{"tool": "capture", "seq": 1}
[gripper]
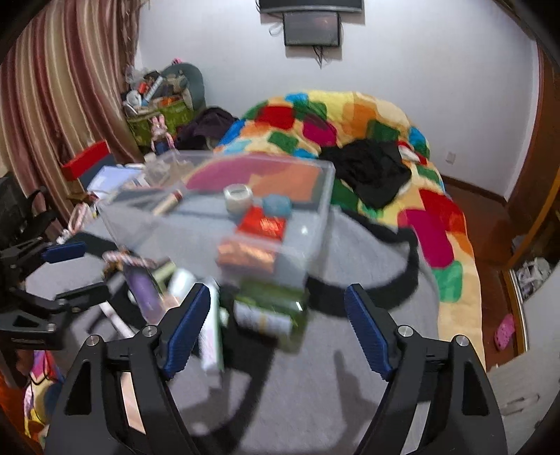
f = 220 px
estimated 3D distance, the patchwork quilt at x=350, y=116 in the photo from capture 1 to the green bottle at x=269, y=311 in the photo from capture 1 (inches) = 32
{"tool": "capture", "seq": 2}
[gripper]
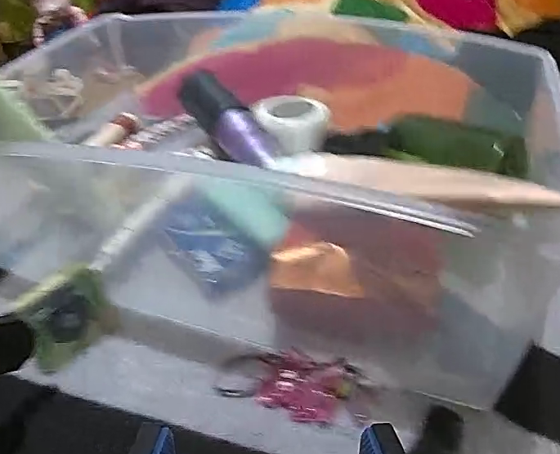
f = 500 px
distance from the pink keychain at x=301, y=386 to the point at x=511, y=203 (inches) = 3
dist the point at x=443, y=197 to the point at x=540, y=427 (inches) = 3
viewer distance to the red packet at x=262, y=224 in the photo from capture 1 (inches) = 10
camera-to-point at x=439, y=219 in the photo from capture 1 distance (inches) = 17
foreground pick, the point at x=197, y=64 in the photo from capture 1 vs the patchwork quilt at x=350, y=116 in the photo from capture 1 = patchwork quilt at x=350, y=116 in the photo from capture 1
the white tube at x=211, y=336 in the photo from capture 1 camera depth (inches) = 6
